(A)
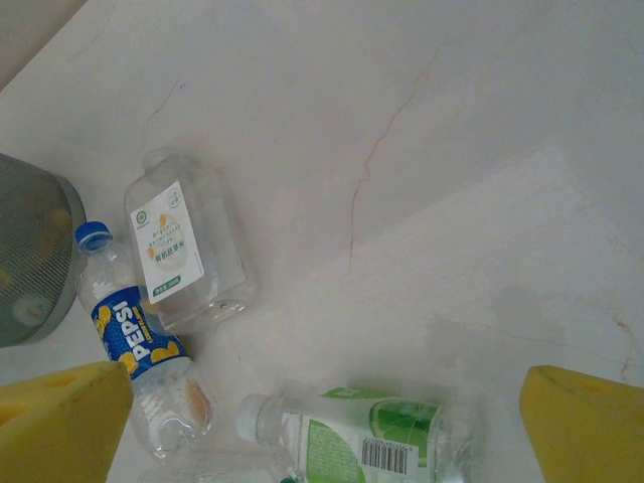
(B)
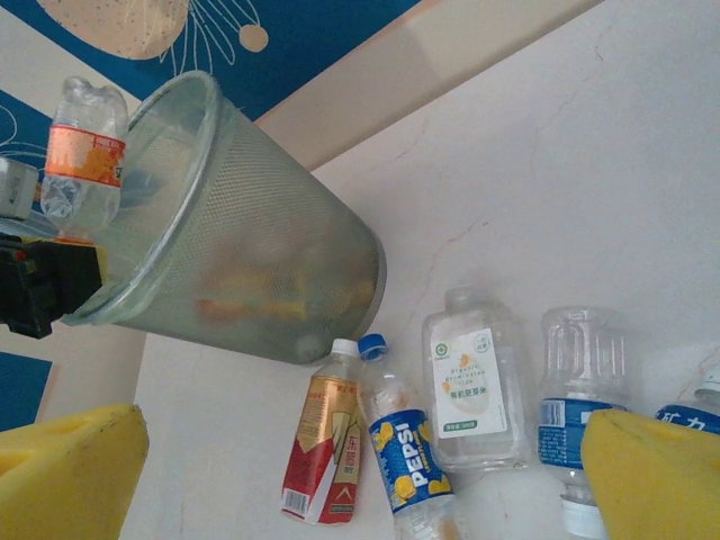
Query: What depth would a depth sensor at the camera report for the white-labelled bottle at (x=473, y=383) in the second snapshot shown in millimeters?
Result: 377 mm
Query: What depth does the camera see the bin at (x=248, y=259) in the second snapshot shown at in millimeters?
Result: 379 mm
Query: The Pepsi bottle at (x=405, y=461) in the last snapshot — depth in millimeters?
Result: 379 mm
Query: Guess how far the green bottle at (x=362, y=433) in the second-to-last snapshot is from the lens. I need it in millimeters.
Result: 227 mm
